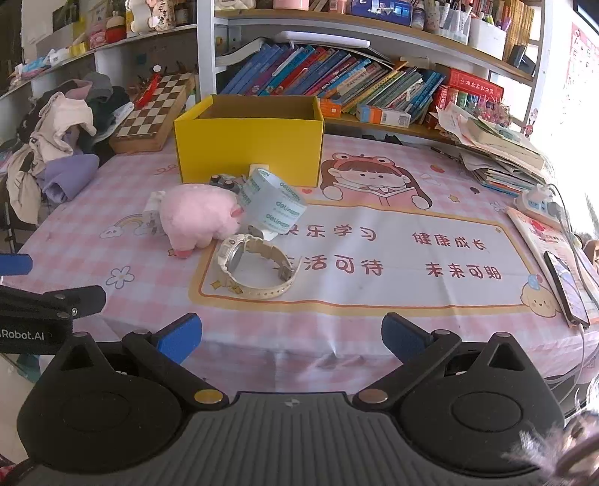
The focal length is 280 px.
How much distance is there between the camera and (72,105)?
45.6 centimetres

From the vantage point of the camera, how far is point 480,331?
0.856 ft

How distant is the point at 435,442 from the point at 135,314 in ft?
0.982

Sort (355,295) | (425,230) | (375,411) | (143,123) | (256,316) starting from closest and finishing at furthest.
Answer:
(375,411)
(256,316)
(355,295)
(425,230)
(143,123)

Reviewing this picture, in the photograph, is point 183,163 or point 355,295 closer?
point 355,295

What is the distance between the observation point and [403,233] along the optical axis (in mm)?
387

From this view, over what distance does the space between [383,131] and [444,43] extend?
0.330 meters

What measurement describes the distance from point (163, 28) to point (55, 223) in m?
0.550

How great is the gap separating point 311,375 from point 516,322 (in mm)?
275

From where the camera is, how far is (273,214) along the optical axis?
0.322 metres

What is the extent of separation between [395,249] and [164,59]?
102.2 cm

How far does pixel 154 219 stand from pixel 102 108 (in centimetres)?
50.3

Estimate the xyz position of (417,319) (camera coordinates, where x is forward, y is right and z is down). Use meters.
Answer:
(0.277, 0.139, 0.076)

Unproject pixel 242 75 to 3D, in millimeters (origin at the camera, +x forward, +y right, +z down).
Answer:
(669, -136, -490)

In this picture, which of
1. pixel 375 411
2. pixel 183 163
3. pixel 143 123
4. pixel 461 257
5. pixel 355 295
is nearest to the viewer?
pixel 375 411

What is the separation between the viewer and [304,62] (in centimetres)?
63.3

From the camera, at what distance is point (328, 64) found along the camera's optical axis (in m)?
0.630

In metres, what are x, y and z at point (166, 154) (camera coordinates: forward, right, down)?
(0.561, -0.280, -0.215)

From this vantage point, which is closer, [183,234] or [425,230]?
[183,234]

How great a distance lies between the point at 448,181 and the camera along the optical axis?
538 mm

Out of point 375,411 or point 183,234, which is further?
point 183,234

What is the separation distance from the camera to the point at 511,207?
17.62 inches

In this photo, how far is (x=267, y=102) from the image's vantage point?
0.550m
